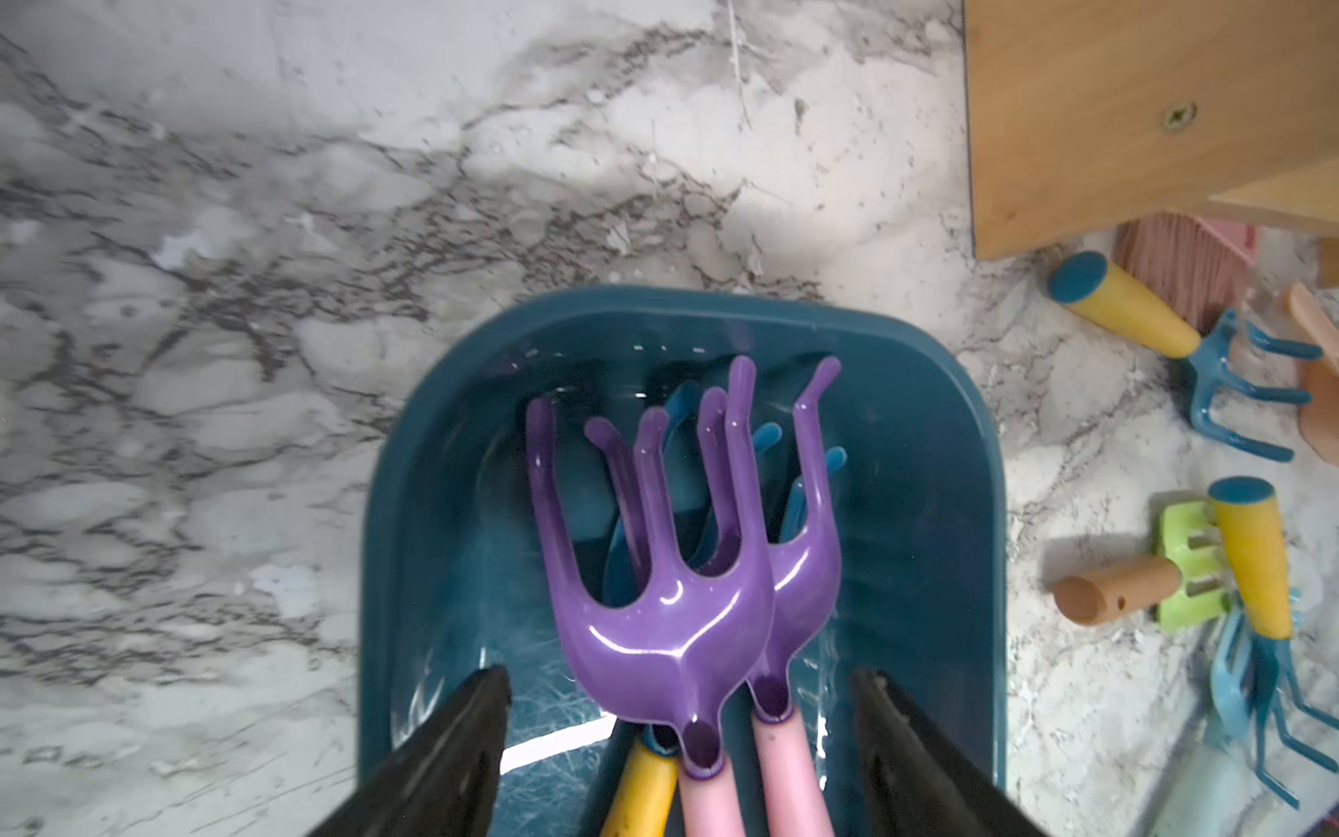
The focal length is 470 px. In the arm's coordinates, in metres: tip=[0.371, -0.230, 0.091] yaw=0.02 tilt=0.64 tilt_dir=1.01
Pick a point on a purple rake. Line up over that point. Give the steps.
Purple rake: at (667, 623)
Where the gripper would land: (628, 632)
Gap right in the image ≈ 0.011 m
Gap up in the image ≈ 0.001 m
Image right, in the arm's axes = (cos(yaw), sin(yaw)) = (cos(0.02), sin(0.02)) = (1.000, 0.020)
Image up, in the arm's axes = (-sin(yaw), cos(yaw)) = (-0.020, 1.000)
Move = gap right · image right + gap up · image up = 0.011 · (1.000, 0.020) + 0.001 · (-0.020, 1.000) = (0.011, 0.001) m
Target = tip + move = (0.371, -0.230) + (0.011, 0.001) = (0.382, -0.229) m
Distance to move = √(0.011² + 0.001²) = 0.011 m
Lined up before the move (within 0.02 m)? 0.011 < 0.02, so yes
